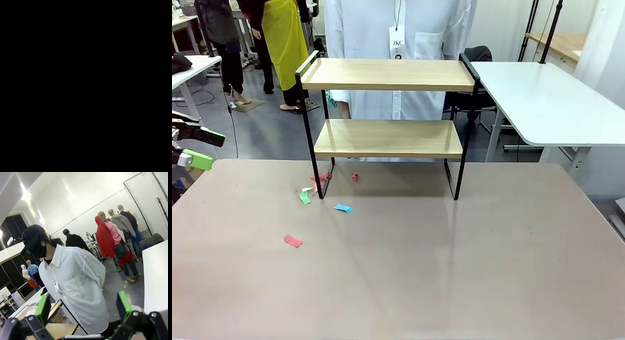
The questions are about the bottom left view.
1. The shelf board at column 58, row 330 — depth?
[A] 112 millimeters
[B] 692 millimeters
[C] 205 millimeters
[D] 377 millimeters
[B]
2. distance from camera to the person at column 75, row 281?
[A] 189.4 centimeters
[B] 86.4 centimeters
[B]
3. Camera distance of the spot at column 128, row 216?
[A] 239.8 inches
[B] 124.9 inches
[B]
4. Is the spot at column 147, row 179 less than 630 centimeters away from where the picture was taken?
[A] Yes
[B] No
[A]
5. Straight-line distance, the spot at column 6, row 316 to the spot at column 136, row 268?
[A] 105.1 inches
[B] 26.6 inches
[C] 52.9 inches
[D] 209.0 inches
[D]
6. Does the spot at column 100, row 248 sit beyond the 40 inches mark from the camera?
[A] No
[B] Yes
[B]
